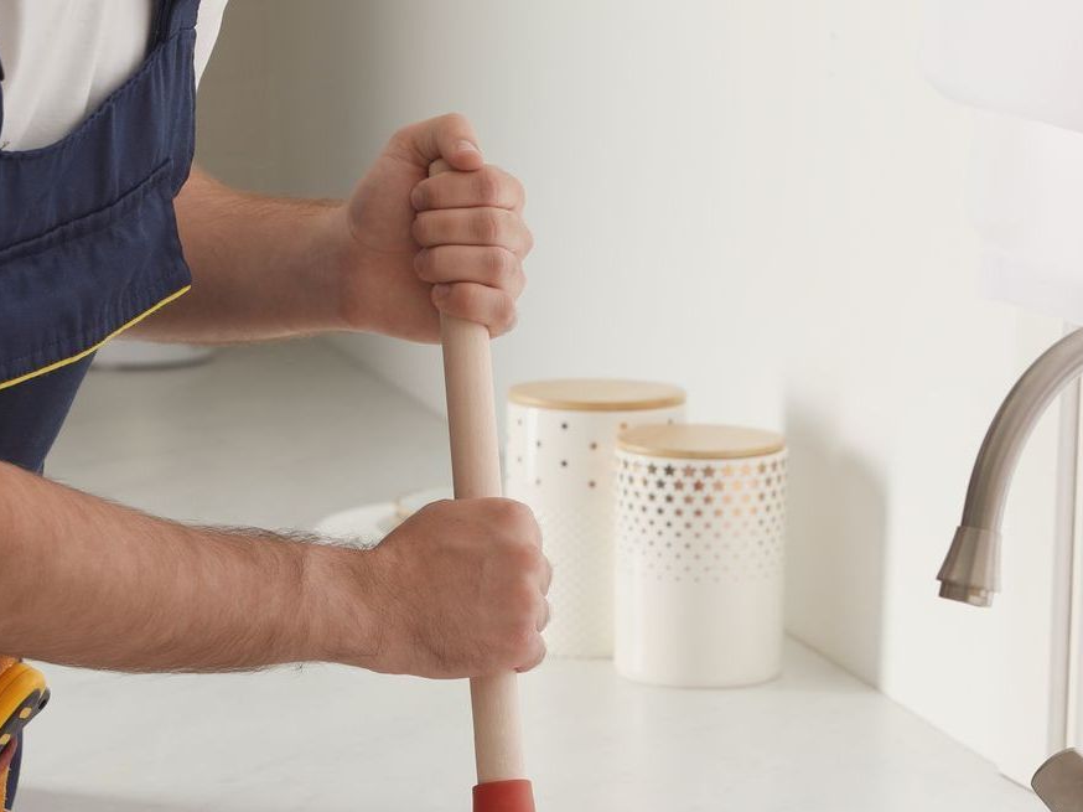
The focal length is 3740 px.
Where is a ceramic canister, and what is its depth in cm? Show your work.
Location: (578, 491)
Opposite edges: (571, 652), (587, 379)
Apparent size = sqrt((587 - 571)**2 + (652 - 379)**2) = 273 px
True size ~ 17.0 cm
Depth = focal length * true size / apparent size = 3740 * 17.0 / 273 = 232.9 cm
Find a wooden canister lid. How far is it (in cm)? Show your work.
Location: (596, 396)
Opposite edges: (509, 394), (685, 397)
Apparent size = sqrt((685 - 509)**2 + (397 - 394)**2) = 176 px
True size ~ 11.0 cm
Depth = focal length * true size / apparent size = 3740 * 11.0 / 176 = 233.8 cm
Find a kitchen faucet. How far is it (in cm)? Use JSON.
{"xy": [1072, 789], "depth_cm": 168.7}
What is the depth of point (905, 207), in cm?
216.8
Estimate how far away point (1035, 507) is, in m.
2.055
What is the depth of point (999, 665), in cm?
209.7
